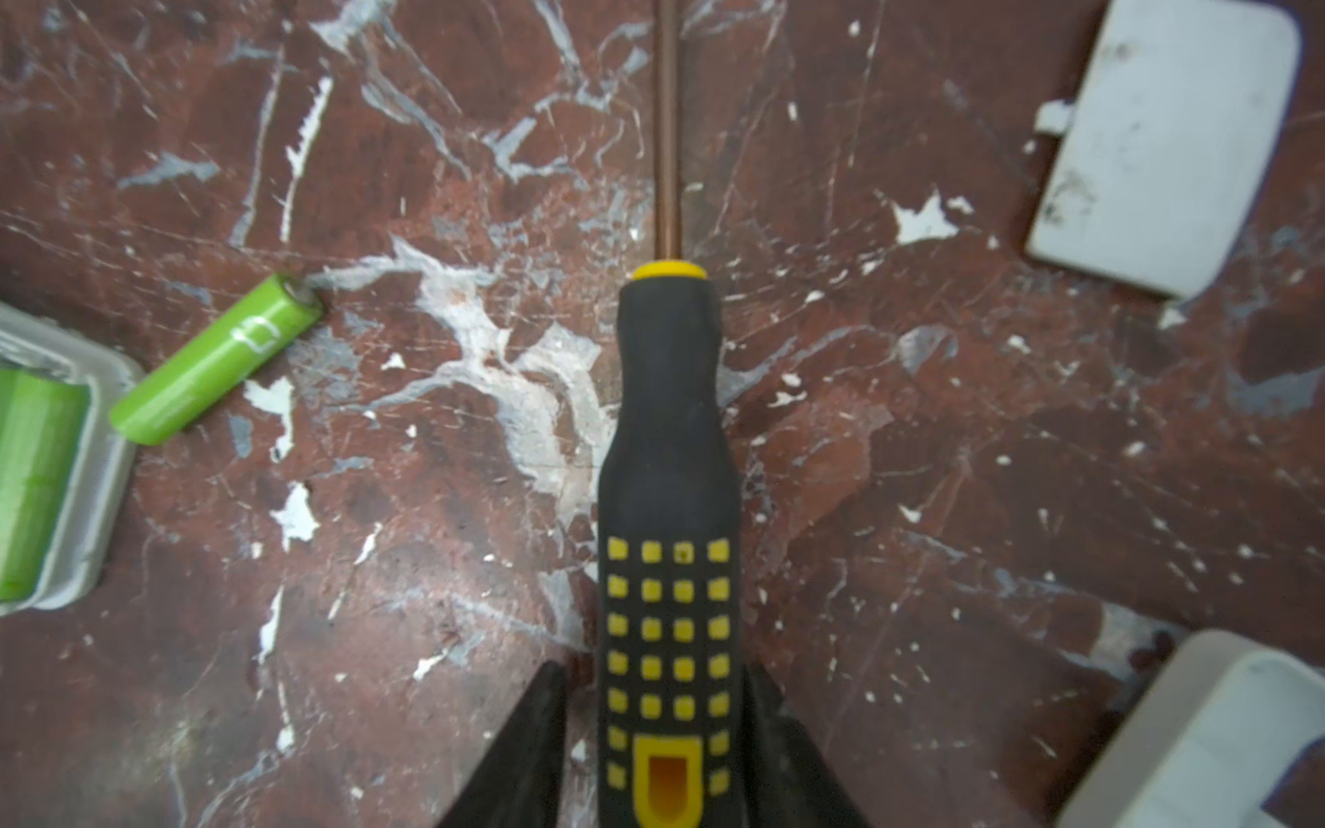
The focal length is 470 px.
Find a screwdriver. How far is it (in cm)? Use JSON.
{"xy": [669, 484], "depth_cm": 7.2}
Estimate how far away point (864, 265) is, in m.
0.094
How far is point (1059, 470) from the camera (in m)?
0.094
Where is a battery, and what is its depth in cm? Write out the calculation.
Pixel: (278, 312)
Endpoints: (124, 435), (306, 287)
Size in pixels = √((306 − 124)² + (435 − 287)²) = 235 px
True size ≈ 4.5 cm
Depth = focal length × true size / size in pixels = 470 × 4.5 / 235 = 9.0 cm
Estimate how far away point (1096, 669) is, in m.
0.096
